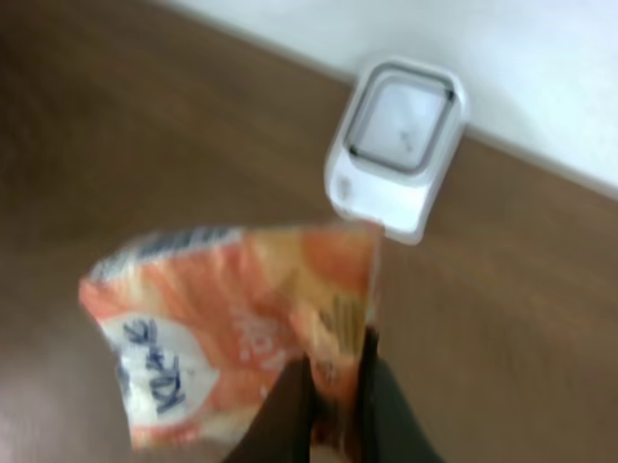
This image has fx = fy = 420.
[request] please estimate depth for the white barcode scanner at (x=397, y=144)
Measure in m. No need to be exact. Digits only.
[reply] 0.34
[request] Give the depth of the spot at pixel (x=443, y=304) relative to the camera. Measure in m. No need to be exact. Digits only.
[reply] 0.35
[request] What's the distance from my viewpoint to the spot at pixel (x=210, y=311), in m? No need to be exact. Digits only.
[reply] 0.12
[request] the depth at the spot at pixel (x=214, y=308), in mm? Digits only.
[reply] 117
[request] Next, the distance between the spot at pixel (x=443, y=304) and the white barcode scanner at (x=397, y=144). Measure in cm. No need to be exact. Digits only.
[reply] 14
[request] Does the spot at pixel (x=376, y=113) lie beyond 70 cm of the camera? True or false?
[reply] false
